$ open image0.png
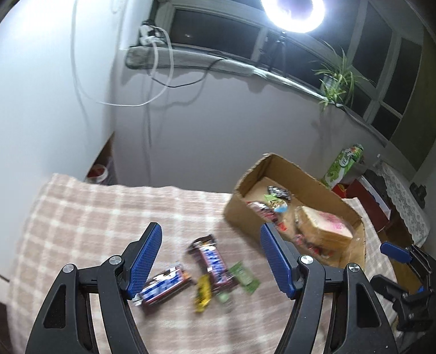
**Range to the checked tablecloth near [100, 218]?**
20.4 cm.

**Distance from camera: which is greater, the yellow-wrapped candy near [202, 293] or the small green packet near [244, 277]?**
The small green packet.

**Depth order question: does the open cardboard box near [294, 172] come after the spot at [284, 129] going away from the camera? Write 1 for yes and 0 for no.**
0

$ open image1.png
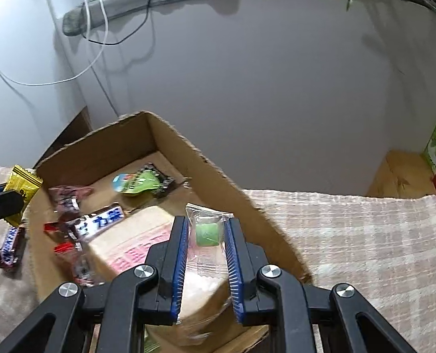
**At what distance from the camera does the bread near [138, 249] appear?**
15.9 cm.

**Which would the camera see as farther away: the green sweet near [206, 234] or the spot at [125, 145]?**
The spot at [125, 145].

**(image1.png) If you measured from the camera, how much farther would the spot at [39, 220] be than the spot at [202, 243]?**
6.3 cm.

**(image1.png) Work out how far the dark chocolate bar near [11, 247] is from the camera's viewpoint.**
20.1 cm.

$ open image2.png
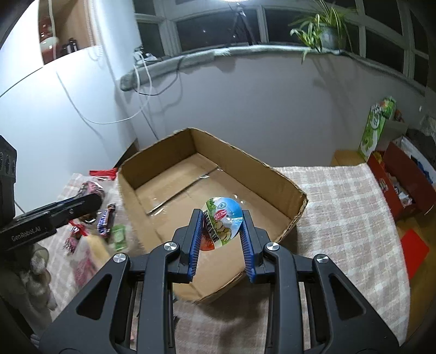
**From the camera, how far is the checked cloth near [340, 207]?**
20.1 cm.

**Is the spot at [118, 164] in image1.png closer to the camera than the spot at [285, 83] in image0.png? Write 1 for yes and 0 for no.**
1

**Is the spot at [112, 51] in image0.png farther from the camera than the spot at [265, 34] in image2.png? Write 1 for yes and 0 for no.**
0

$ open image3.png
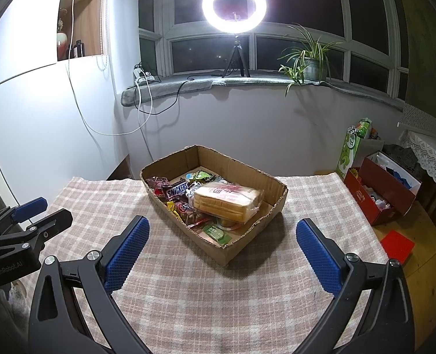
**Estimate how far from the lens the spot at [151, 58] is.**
106.3 cm.

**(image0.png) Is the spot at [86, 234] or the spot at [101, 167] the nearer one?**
The spot at [86, 234].

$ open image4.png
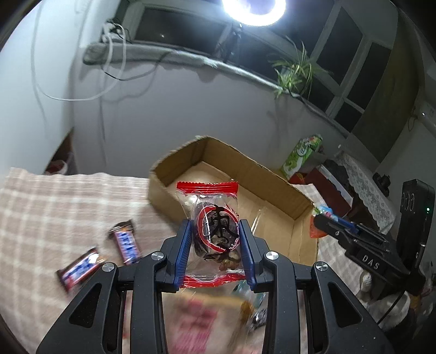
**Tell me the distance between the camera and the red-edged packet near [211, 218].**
10.8 cm.

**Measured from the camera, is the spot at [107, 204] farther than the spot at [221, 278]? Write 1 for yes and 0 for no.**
1

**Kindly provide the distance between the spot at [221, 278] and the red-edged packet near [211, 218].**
4.3 cm.

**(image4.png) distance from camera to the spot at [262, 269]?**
7.3 cm.

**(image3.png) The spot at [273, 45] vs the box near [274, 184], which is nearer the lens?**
The box near [274, 184].

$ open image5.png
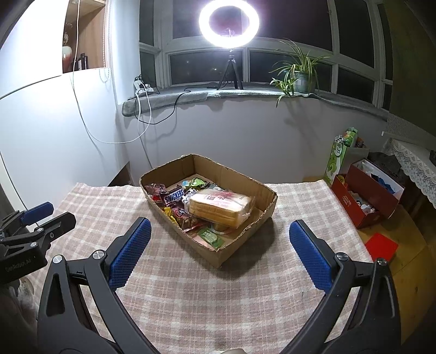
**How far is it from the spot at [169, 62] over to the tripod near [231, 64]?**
86.0 cm.

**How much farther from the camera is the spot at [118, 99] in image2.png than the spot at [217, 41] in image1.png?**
11.1 cm.

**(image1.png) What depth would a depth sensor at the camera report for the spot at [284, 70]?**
50.7 cm.

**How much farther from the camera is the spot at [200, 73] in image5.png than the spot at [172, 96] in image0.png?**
72.3 cm.

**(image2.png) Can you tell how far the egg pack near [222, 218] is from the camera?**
10.3 cm.

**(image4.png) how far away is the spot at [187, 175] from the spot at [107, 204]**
14.9 cm.

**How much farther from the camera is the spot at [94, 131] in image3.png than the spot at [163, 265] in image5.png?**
31.9 cm.

